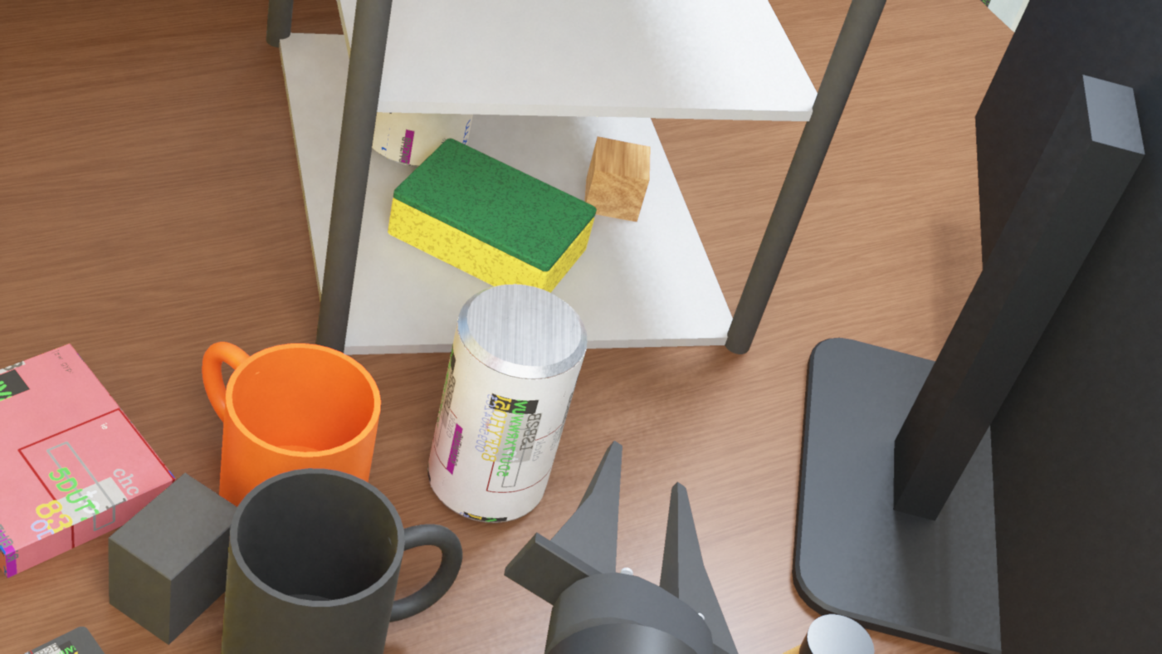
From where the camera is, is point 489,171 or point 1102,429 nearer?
point 1102,429

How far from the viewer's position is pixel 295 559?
0.759 meters

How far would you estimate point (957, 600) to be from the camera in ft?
2.808

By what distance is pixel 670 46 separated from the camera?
872 millimetres

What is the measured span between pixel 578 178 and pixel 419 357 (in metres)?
0.206

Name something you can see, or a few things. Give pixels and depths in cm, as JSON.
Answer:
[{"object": "mug", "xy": [323, 559], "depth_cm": 76.1}]

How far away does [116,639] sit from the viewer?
0.746 m

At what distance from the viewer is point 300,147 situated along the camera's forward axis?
1023 millimetres

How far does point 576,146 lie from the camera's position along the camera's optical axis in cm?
108.3

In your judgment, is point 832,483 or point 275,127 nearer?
point 832,483

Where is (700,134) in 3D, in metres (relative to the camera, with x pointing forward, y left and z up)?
(1.136, -0.087, 0.141)

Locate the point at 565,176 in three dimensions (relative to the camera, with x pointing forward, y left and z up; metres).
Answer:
(1.057, 0.010, 0.102)

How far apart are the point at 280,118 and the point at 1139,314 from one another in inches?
23.60

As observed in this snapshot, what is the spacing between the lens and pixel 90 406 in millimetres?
817

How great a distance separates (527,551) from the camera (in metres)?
0.589

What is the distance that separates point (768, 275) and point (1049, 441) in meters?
0.234

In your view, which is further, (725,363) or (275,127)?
(275,127)

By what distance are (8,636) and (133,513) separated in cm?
8.7
